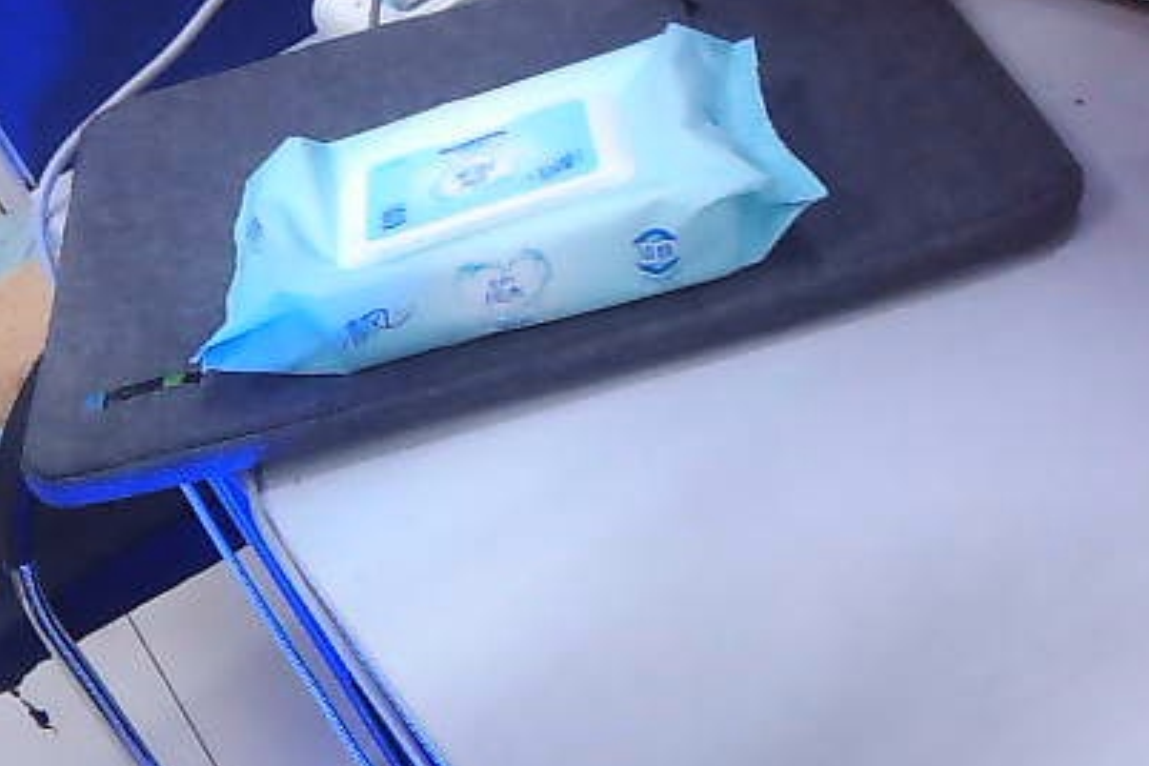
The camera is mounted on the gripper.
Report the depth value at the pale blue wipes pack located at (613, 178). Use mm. Somewhere near 465 mm.
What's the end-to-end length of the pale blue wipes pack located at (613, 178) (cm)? Looks like 21 cm.
